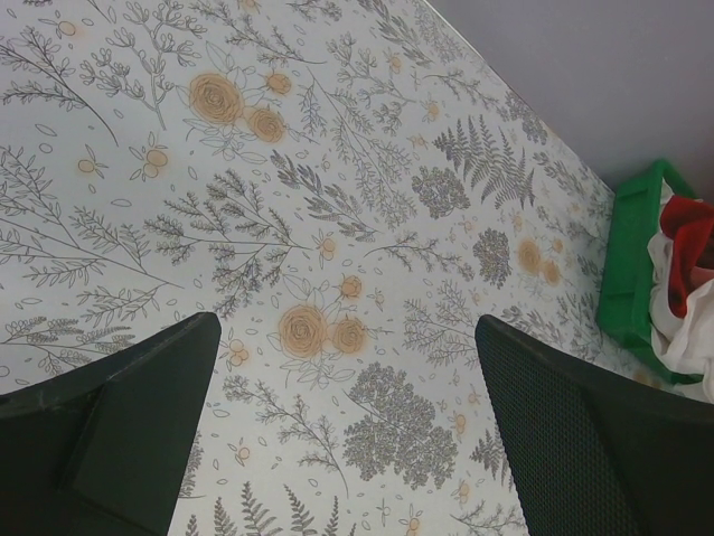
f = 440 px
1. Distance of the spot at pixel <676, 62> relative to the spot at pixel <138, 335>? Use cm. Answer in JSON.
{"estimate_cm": 56.5}
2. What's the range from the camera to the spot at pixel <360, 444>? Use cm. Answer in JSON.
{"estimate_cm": 34.0}
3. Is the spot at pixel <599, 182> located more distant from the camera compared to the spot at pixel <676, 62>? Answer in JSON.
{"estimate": true}
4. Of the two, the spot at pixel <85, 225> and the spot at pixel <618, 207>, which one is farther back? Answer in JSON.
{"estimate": "spot at pixel <618, 207>"}
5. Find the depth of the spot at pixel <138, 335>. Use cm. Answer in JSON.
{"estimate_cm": 26.7}
